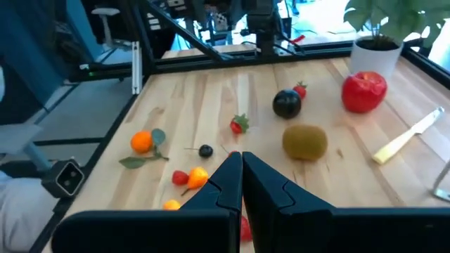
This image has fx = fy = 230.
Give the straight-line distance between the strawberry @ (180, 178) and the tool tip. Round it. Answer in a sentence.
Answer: From the end effector fingertips to the strawberry @ (180, 178) it is 28 centimeters.
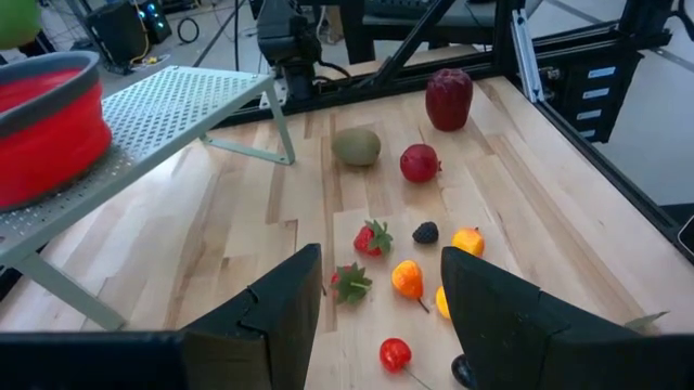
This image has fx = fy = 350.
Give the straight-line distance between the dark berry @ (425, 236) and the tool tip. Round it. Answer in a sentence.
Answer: From the end effector fingertips to the dark berry @ (425, 236) it is 26 centimeters.
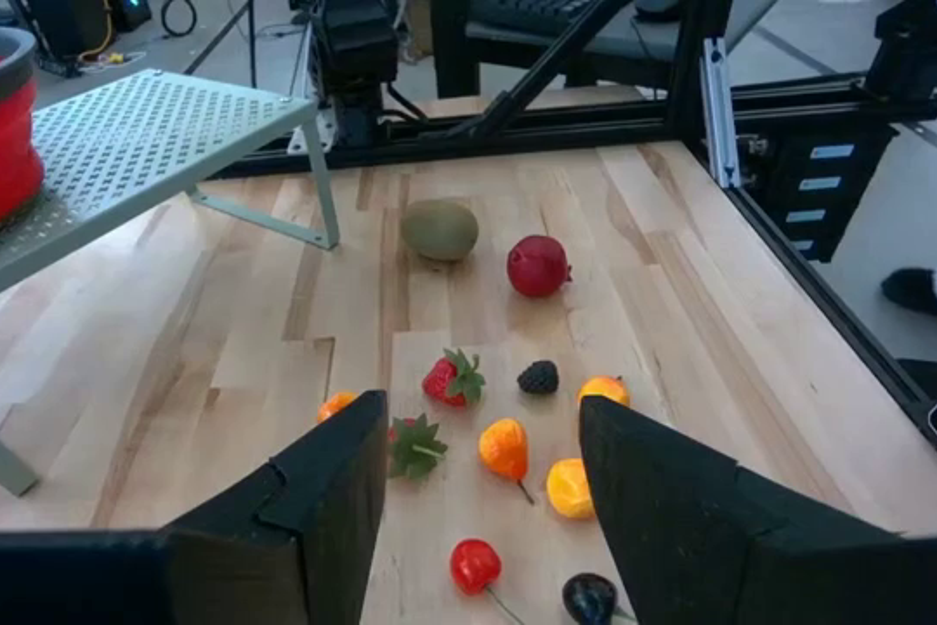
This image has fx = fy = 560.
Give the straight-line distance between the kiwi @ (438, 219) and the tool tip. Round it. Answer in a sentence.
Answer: From the end effector fingertips to the kiwi @ (438, 219) it is 37 centimeters.
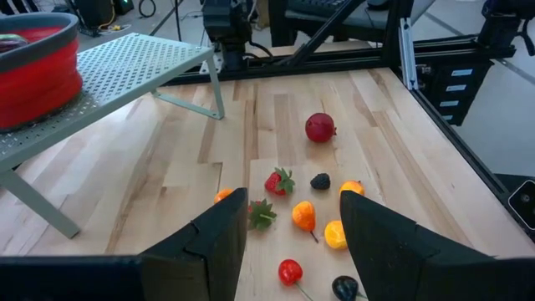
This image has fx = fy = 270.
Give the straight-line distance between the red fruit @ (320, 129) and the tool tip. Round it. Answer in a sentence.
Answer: From the end effector fingertips to the red fruit @ (320, 129) it is 33 centimeters.
